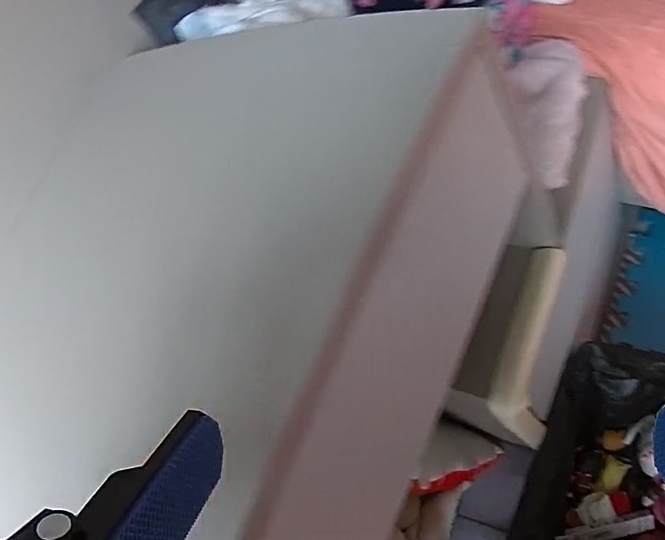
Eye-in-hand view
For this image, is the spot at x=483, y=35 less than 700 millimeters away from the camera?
Yes.
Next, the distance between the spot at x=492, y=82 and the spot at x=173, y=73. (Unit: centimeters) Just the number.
33.2
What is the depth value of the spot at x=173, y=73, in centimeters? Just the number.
50.3
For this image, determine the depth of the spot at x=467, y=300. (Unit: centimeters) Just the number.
38.5
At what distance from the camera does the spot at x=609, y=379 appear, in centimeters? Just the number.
67.1
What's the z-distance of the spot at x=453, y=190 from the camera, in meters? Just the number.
0.329
